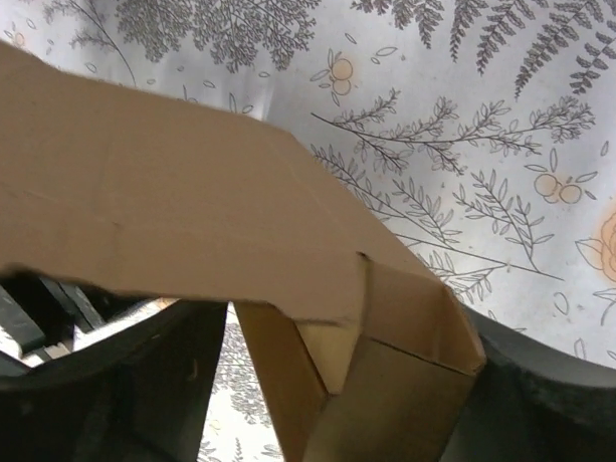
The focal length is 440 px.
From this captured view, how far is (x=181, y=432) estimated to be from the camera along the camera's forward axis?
103 mm

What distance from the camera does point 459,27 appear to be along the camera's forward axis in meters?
0.183

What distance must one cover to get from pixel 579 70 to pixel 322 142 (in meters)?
0.114

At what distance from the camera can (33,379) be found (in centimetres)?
6.8

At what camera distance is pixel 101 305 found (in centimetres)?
18.7

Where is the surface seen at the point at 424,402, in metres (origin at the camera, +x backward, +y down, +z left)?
(-0.091, 0.036, -0.025)

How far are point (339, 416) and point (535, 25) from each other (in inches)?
6.66

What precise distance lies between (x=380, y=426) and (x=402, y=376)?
14 millimetres

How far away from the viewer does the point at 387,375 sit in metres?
0.090

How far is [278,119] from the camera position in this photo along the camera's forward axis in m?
0.223

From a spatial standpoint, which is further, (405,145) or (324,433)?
(405,145)

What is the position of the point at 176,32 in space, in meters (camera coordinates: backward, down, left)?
(-0.233, -0.106, 0.070)

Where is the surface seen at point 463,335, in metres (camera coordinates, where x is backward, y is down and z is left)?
(-0.090, 0.022, -0.033)

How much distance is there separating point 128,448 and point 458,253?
6.58 inches

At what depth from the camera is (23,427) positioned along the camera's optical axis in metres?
0.051

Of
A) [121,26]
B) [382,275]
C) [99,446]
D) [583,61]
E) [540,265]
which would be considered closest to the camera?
[99,446]

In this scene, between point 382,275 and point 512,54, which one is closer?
point 382,275

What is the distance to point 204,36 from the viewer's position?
0.228 meters

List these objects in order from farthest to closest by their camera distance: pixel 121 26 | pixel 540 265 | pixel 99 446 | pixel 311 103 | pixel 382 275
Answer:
1. pixel 121 26
2. pixel 311 103
3. pixel 540 265
4. pixel 382 275
5. pixel 99 446

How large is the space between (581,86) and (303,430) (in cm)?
16.8

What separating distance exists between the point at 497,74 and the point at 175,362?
0.552 ft

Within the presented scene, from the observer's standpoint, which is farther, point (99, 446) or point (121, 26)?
point (121, 26)

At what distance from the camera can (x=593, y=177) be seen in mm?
177
